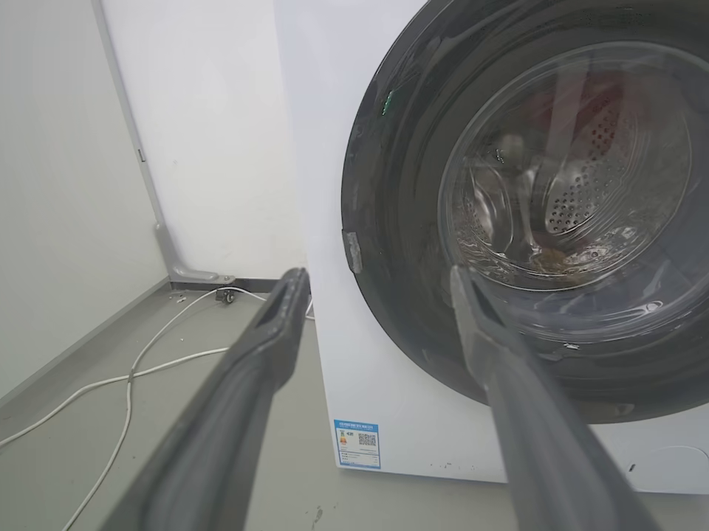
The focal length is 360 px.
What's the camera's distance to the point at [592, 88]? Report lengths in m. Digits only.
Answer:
0.314
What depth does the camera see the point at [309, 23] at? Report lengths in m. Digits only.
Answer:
0.331
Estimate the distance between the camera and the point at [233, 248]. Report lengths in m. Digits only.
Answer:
1.184
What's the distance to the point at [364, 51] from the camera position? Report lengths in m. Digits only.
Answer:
0.328
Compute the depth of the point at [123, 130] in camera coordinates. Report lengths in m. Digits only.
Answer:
0.990
